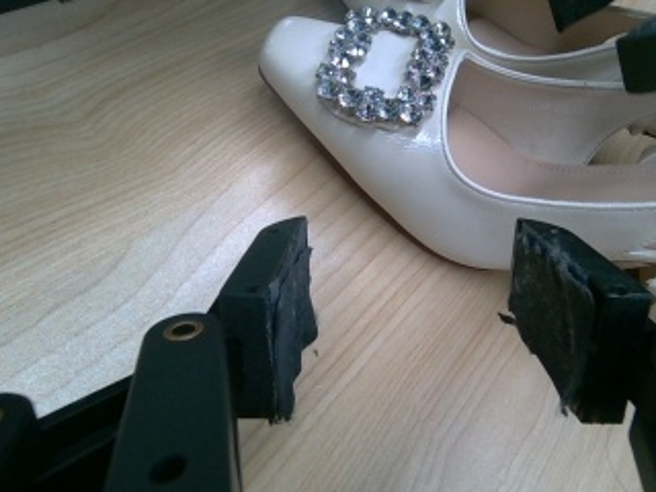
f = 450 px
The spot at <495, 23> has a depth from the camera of 22.2 centimetres.
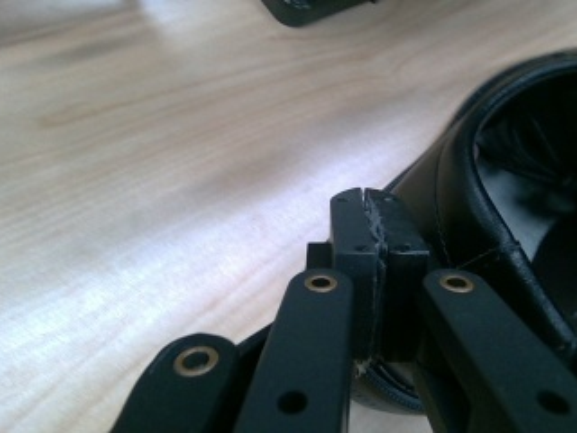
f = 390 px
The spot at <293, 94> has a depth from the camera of 20.0 centimetres.
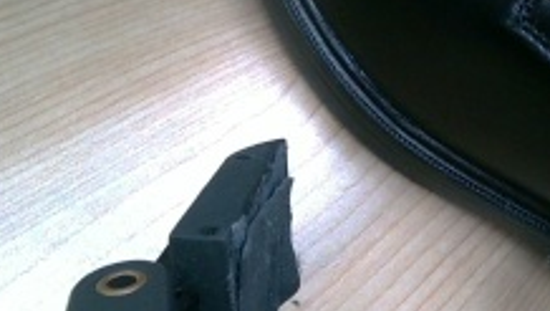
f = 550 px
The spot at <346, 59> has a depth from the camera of 14.6 centimetres.
